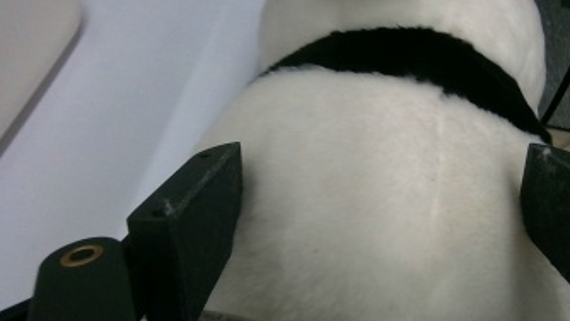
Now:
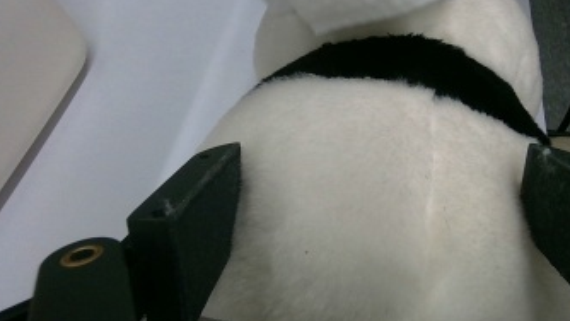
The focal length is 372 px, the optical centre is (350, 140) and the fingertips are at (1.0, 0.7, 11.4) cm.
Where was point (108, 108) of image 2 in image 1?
[101, 78]
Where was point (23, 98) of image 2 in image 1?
[13, 61]
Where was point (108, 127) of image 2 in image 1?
[101, 99]
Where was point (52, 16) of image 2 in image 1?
out of view
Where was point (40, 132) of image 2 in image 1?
[28, 100]
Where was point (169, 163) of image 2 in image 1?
[162, 148]
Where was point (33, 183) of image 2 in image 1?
[19, 156]
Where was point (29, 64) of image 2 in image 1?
[21, 24]
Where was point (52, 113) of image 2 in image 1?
[41, 80]
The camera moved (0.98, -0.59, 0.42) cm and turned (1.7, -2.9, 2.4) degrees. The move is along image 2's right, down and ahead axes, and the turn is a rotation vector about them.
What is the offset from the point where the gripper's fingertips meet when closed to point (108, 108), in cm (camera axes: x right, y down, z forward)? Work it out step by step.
Same point in image 1: (101, 78)
Lens distortion: small
Corrected for the turn = (101, 78) rotated by (-1.7, 2.9, -2.4) degrees = (126, 101)
Disparity in x = 126 - 108 = 18 px
Pixels from centre = 126 - 350 = -224 px
Depth = (focal length * move right - pixels from centre * move ahead) / disparity = (372 * 0.98 - (-224) * 0.42) / 18 = (364.56 - (-94.08)) / 18 = 458.64 / 18 = 25.5 cm
Right of the camera: about -16.8 cm
Down from the camera: about -2.2 cm
Offset = (right, down, depth) - fingertips = (-16.8, -2.2, 25.5) - (1.0, 0.7, 11.4) = (-17.8, -2.9, 14.1) cm
If I closed now, would that point be between the fingertips? no
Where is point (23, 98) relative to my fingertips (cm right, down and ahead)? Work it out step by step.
Same point in image 1: (13, 61)
Lens distortion: small
Corrected for the turn = (13, 61) rotated by (-1.7, 2.9, -2.4) degrees = (45, 89)
Disparity in x = 45 - 23 = 22 px
Pixels from centre = 45 - 350 = -305 px
Depth = (focal length * move right - pixels from centre * move ahead) / disparity = (372 * 0.98 - (-305) * 0.42) / 22 = (364.56 - (-128.1)) / 22 = 492.66 / 22 = 22.4 cm
Right of the camera: about -19.9 cm
Down from the camera: about -2.6 cm
Offset = (right, down, depth) - fingertips = (-19.9, -2.6, 22.4) - (1.0, 0.7, 11.4) = (-20.9, -3.3, 11.0) cm
If I closed now, would that point be between the fingertips? no
